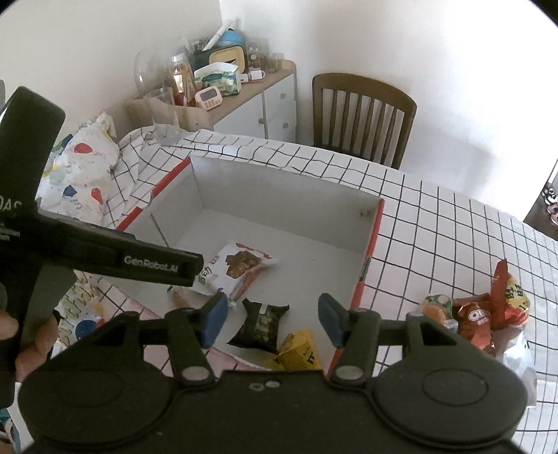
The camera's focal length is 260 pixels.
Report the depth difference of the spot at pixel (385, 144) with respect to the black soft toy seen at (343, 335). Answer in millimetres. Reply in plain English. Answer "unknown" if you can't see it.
unknown
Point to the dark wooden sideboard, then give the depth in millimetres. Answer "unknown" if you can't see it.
unknown
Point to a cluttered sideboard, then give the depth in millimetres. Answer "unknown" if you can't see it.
(223, 91), 692mm
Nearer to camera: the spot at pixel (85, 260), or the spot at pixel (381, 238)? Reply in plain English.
Of the two, the spot at pixel (85, 260) and the spot at pixel (381, 238), the one nearest the camera is the spot at pixel (85, 260).
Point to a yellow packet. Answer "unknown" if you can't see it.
(299, 354)
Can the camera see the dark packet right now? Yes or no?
yes
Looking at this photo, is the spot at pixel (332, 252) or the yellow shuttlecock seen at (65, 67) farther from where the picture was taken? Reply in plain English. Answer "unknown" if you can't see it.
unknown
